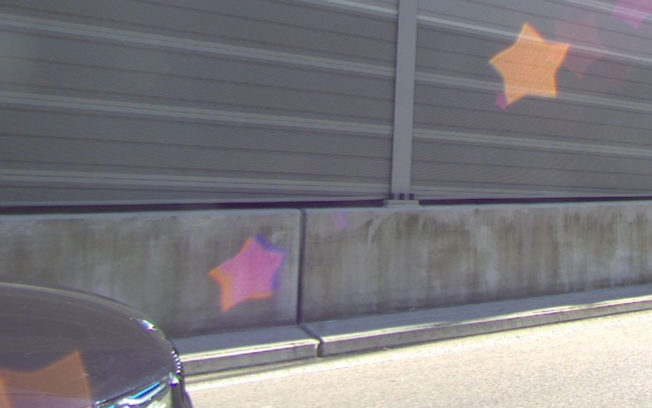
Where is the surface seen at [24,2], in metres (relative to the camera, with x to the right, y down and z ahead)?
(-2.00, -1.31, 4.64)

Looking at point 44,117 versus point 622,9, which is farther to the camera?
point 622,9

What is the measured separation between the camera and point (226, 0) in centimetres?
513

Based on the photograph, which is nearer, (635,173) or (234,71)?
(234,71)

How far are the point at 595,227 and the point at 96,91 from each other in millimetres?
4801

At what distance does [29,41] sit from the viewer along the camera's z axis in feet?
15.4

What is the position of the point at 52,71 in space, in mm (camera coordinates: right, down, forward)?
(-1847, -884, 4727)

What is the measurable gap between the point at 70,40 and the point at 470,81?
11.0ft

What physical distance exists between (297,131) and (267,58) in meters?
0.61

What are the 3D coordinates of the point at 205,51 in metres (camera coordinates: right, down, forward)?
(-0.91, -1.14, 5.13)

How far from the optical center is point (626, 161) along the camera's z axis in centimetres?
683

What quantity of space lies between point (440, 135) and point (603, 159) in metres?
2.08

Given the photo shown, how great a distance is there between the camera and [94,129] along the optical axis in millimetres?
4859

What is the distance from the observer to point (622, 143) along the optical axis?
22.3ft

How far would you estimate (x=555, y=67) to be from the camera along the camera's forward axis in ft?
21.0

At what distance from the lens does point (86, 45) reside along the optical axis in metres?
4.81

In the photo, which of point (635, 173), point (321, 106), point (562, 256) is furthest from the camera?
point (635, 173)

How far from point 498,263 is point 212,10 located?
331 cm

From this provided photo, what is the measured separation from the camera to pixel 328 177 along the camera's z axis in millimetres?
5559

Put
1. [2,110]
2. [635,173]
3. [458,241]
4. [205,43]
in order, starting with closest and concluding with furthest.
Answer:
[2,110], [205,43], [458,241], [635,173]

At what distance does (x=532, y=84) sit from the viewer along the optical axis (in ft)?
20.6

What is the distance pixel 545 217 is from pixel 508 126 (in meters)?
0.94

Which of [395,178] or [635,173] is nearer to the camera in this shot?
[395,178]
